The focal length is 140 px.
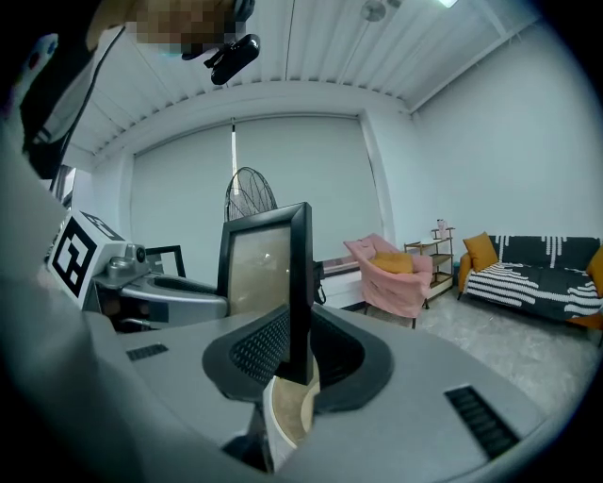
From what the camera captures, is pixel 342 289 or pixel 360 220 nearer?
pixel 342 289

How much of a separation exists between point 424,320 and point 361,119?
104.30 inches

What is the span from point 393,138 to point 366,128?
406mm

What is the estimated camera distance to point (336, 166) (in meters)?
1.670

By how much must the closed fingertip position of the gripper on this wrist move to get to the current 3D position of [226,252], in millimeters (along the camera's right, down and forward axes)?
(-72, -37, 32)

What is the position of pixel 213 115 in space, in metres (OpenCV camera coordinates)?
(-1.137, -1.554, 1.318)

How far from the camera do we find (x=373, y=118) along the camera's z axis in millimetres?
1526

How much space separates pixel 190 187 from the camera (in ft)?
4.759

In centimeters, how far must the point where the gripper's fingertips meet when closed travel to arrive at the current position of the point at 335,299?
155.3

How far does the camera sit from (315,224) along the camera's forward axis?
5.375ft

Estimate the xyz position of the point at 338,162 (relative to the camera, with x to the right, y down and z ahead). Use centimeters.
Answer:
(46.3, -94.6, 167.3)

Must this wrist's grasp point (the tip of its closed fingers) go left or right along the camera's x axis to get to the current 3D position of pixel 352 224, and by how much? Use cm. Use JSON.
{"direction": "right", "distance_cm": 62.6}

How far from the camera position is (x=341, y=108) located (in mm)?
1562

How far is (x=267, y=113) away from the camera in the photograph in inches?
60.25

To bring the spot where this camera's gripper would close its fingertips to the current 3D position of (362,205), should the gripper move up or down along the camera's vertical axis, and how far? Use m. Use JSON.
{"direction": "up", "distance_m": 0.456}

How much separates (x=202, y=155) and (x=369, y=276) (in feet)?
7.633

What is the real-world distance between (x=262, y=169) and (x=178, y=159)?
3.983 ft

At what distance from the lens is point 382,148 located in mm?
1522

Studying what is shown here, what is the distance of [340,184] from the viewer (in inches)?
65.94

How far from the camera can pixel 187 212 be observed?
145.0 cm

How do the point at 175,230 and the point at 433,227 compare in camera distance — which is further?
the point at 433,227

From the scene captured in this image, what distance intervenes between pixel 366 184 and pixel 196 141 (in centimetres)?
233.6

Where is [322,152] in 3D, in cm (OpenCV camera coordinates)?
(25.7, -107.2, 164.8)

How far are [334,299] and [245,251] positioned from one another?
1551 mm
